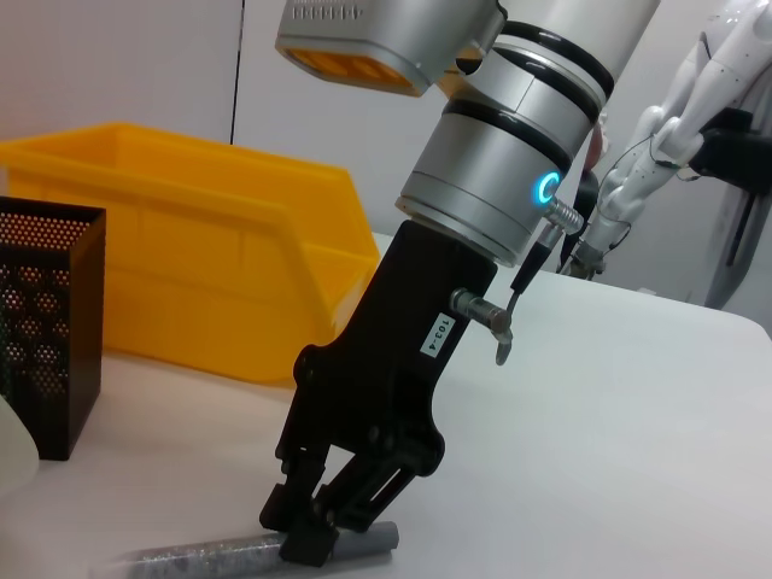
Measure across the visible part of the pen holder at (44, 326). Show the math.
True size ≈ 13.1 cm
Opposite edges: (53, 203), (53, 460)
Size in pixels = 460 - 203 = 257 px
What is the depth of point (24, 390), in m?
0.35
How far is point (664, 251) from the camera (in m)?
2.40
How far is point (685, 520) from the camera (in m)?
0.40
